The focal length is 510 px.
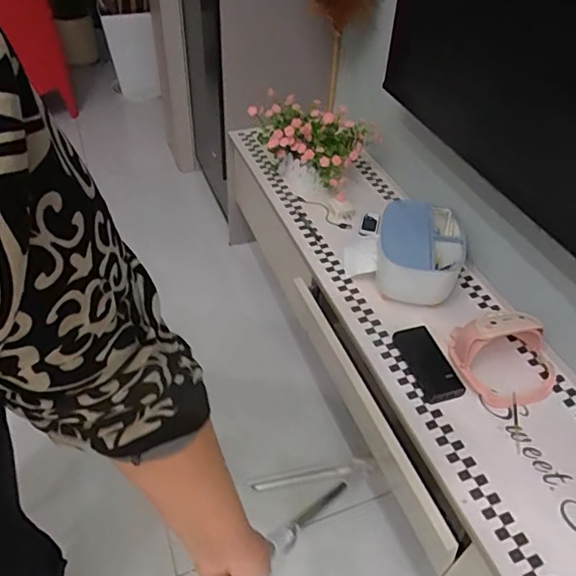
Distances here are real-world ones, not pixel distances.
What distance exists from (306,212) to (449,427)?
0.573 meters

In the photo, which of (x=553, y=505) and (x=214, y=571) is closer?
(x=214, y=571)

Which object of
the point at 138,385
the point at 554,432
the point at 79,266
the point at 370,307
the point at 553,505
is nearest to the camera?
the point at 79,266

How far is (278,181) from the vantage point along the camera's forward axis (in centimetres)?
123.4

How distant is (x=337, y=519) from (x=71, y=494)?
23.27 inches

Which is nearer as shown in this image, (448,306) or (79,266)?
(79,266)

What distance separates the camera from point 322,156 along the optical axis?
1126mm

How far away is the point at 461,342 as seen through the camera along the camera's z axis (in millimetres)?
864

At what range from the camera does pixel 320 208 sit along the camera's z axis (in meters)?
1.176

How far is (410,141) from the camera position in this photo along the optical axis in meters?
1.147

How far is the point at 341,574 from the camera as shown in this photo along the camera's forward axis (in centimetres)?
101.8

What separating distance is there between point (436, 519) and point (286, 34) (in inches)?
42.24

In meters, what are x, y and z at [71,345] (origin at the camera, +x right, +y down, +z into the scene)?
(-0.112, 0.029, 0.263)

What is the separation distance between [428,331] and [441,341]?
0.029 meters

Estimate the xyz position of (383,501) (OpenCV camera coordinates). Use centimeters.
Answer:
(20.5, 46.0, 109.8)

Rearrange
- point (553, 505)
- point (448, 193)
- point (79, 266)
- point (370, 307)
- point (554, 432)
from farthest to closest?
point (448, 193) → point (370, 307) → point (554, 432) → point (553, 505) → point (79, 266)

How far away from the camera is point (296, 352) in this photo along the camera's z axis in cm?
138.4

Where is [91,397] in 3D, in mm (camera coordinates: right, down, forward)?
(-116, 64, 300)

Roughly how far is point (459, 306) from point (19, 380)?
86.1 centimetres

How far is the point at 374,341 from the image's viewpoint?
0.921 metres

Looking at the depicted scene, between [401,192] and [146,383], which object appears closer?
[146,383]

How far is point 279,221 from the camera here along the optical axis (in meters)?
1.180

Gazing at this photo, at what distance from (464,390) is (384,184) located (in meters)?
0.594
